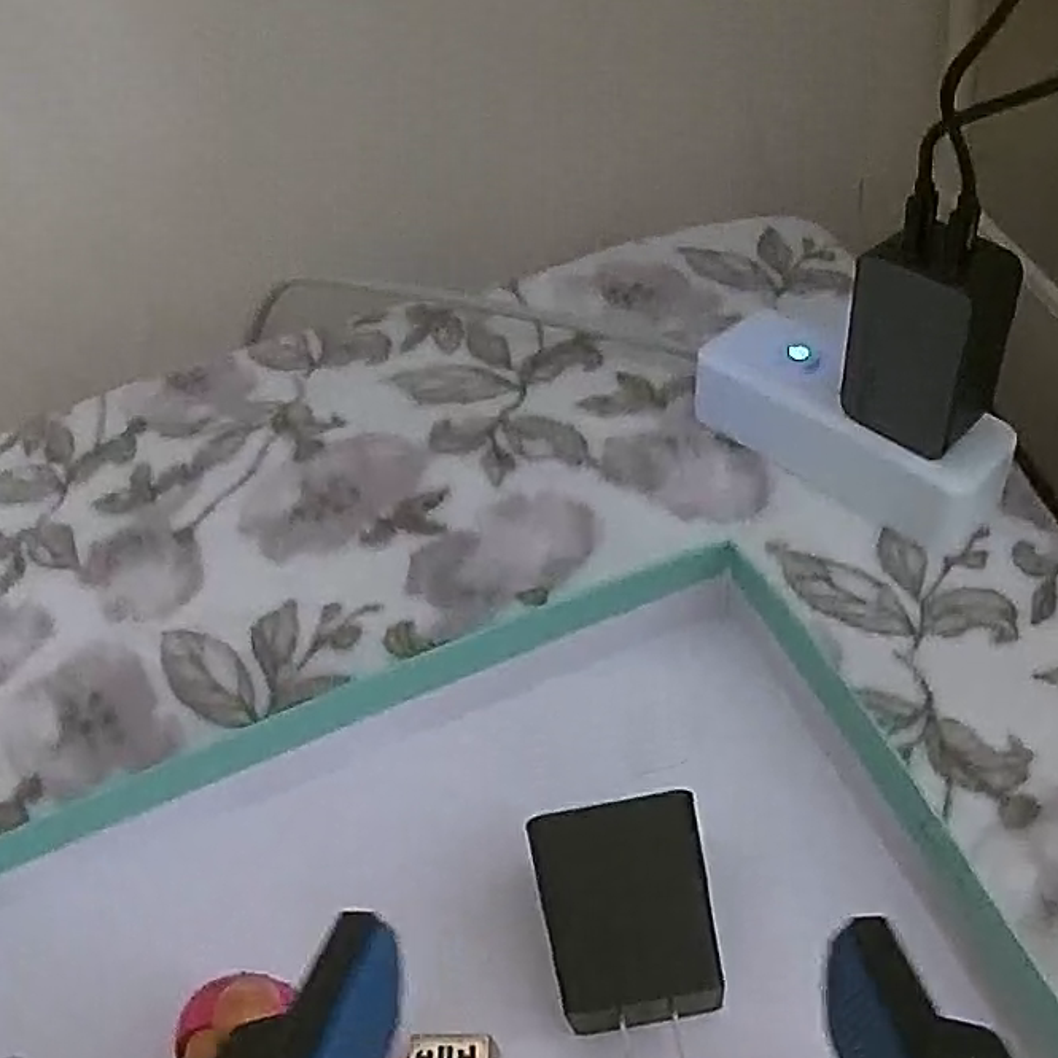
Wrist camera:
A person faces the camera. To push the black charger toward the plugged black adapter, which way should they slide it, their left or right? left
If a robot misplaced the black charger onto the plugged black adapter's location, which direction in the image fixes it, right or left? left
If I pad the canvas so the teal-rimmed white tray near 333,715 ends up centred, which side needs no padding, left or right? right
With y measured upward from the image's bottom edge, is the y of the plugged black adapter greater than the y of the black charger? yes
